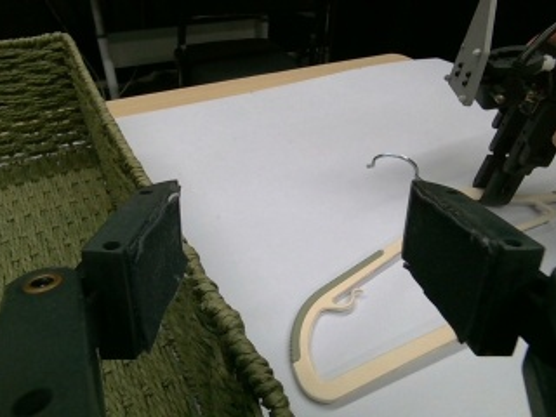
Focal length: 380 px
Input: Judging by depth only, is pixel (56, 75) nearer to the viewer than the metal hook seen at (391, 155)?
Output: Yes.
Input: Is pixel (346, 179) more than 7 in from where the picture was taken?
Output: Yes.
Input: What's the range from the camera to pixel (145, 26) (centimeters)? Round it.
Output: About 155 cm.
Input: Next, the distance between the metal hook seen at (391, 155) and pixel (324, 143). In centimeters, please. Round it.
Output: About 8 cm.
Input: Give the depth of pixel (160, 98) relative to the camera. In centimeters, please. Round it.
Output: About 54 cm.
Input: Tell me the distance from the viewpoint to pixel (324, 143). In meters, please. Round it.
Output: About 0.44 m.
